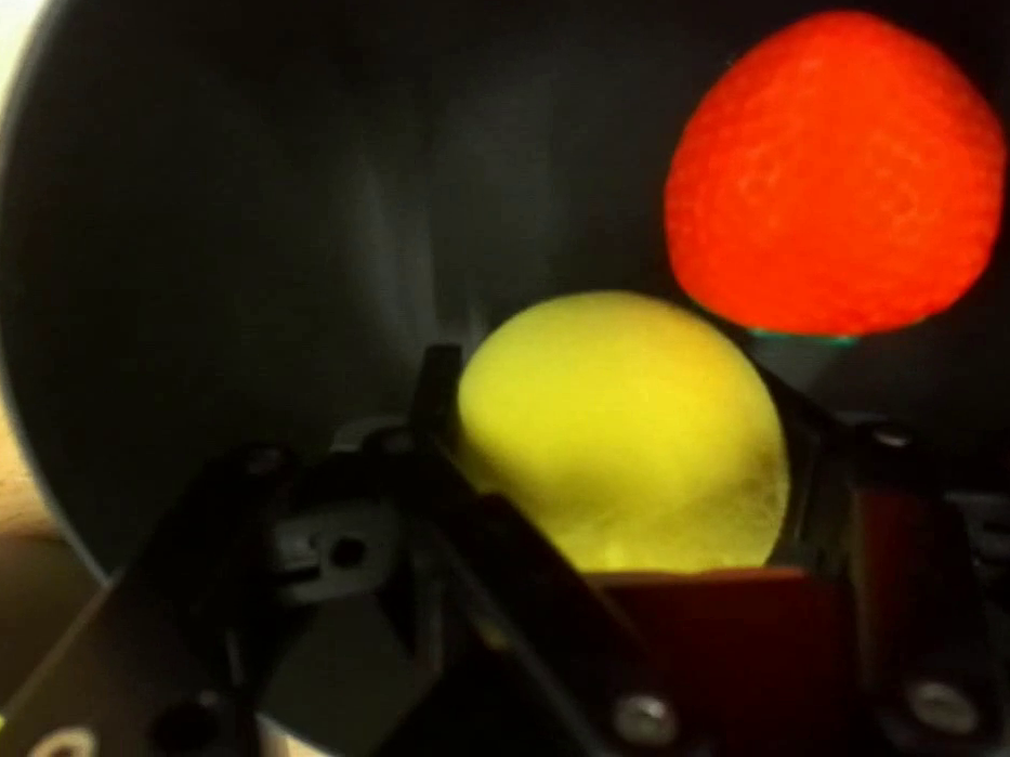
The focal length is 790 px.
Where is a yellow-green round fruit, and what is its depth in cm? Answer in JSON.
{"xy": [624, 433], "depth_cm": 12.2}
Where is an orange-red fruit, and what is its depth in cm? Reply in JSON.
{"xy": [835, 184], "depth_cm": 11.9}
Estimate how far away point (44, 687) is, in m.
0.08
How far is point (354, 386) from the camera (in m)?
0.18
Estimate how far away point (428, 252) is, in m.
0.17
